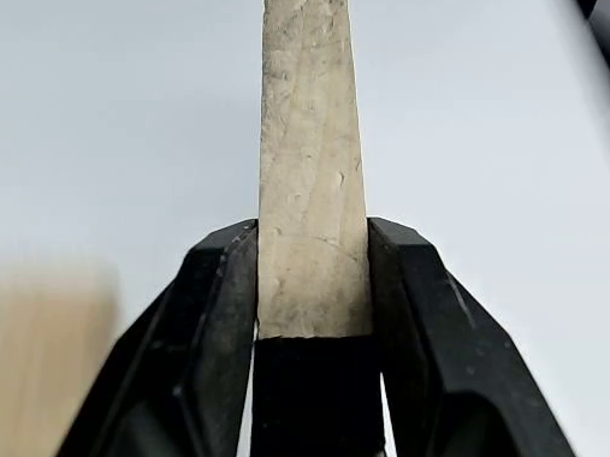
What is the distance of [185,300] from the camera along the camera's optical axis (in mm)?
63

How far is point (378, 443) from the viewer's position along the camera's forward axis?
0.250ft

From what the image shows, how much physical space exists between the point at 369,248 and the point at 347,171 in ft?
0.072

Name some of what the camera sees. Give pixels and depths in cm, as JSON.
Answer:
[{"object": "short wooden stick", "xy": [312, 122], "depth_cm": 10.2}]

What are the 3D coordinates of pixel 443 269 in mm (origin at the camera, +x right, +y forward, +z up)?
(25, 66, -7)

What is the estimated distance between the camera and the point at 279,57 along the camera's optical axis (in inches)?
4.28

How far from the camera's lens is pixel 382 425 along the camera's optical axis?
0.251ft

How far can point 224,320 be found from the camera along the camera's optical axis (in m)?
0.067

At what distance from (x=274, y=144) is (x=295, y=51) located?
3.3 cm

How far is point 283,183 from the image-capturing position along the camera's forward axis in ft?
0.315

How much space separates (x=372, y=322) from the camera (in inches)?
3.26

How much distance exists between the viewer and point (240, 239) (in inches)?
3.10

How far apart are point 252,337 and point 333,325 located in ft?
0.061

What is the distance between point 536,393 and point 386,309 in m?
0.027

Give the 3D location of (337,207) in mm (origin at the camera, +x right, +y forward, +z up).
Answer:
(8, 93, 5)
